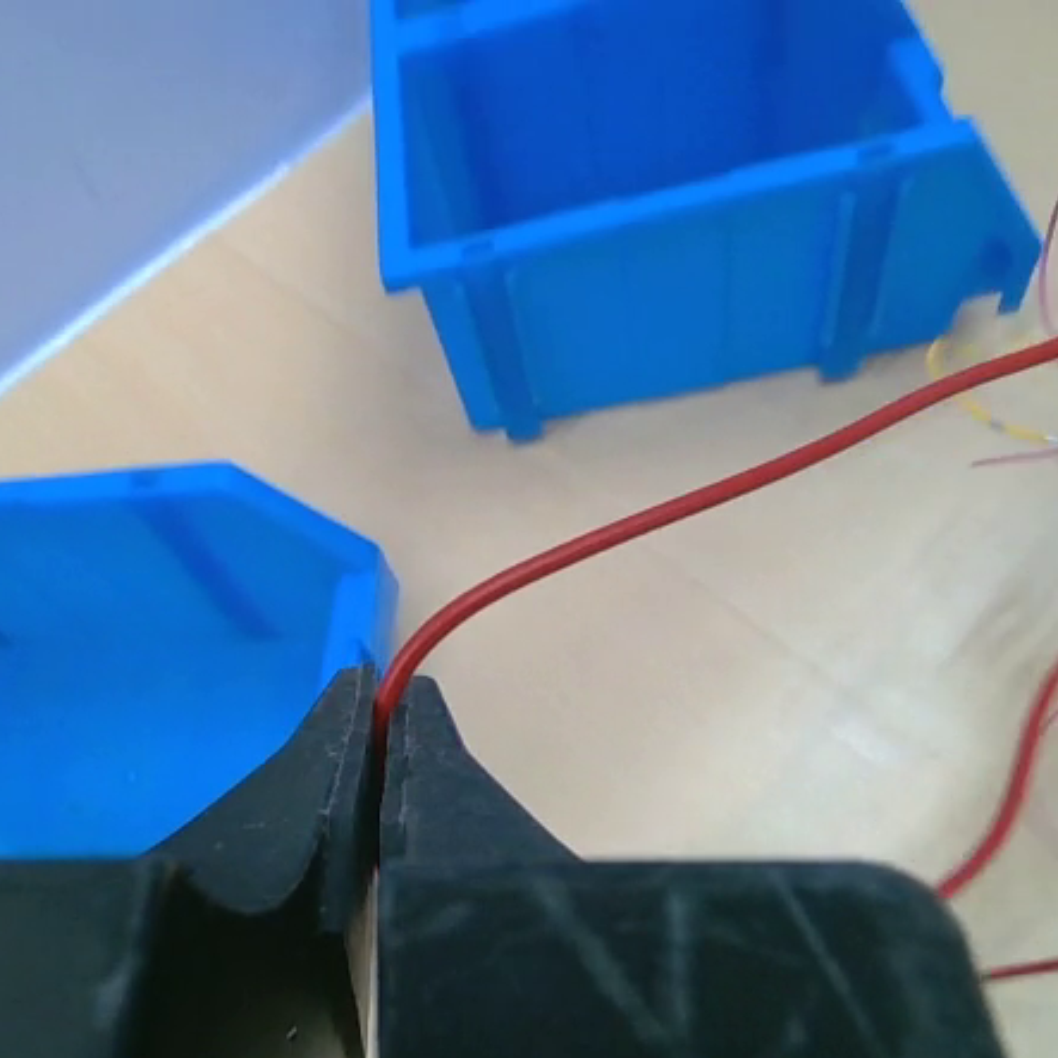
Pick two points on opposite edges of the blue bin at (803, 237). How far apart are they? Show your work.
Real size ~ 23.3 cm
Opposite edges: (380, 219), (1028, 219)
Size in the image = 1028 - 380 = 648 px
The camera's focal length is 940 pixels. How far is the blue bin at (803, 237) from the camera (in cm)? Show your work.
Distance from the camera = focal length * real size / size in the image = 940 * 23.3 / 648 = 33.8 cm
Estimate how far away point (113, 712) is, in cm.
40.4
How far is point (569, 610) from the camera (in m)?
0.378
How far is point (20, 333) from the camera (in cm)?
53.3
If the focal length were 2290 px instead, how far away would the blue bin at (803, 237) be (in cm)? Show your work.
Distance from the camera = focal length * real size / size in the image = 2290 * 23.3 / 648 = 82.3 cm
